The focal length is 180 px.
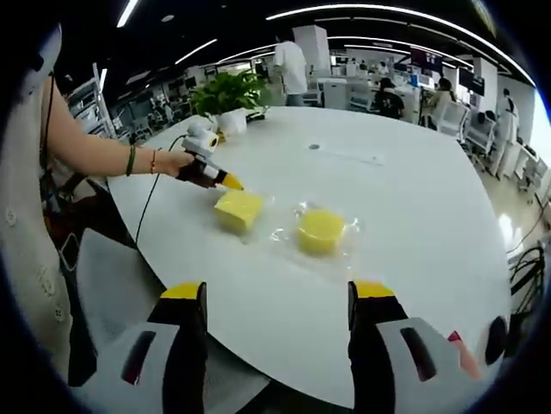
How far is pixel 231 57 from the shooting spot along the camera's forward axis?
13.943 ft

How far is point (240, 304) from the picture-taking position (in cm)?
25.8

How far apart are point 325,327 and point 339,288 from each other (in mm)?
67

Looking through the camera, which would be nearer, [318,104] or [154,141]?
[154,141]

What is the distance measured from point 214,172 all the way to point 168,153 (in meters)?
0.131

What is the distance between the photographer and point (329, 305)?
23.5 centimetres

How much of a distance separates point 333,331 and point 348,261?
123 mm

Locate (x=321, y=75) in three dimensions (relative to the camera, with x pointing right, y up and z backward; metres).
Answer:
(1.286, 3.692, -4.166)

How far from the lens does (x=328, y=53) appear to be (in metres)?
3.952

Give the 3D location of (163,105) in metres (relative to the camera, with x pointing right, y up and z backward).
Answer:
(-3.656, 3.161, -4.375)

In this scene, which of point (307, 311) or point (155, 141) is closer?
point (307, 311)

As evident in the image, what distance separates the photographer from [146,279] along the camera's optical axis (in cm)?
29.9

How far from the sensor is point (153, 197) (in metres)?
0.549

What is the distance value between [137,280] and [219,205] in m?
0.257

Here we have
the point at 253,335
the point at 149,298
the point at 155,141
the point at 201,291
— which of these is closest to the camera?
the point at 201,291

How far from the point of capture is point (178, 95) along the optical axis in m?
4.448

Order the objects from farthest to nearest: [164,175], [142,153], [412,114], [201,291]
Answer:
[412,114] → [164,175] → [142,153] → [201,291]

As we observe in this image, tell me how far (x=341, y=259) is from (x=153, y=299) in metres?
0.371

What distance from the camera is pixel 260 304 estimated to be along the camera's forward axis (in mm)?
254

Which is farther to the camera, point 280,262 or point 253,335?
point 280,262

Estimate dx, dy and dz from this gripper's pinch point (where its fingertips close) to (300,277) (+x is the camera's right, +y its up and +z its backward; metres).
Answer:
(0.028, -0.065, -0.153)

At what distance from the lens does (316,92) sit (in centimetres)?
272.6

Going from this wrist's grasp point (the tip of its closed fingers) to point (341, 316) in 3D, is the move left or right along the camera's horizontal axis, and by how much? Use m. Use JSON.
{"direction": "right", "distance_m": 0.083}

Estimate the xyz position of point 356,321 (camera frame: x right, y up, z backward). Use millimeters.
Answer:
(40, -59, -71)

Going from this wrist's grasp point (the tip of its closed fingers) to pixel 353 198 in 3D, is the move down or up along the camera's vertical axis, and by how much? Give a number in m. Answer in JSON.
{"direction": "up", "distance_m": 0.067}

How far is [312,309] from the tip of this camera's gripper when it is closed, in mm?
155

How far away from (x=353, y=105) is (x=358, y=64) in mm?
3194
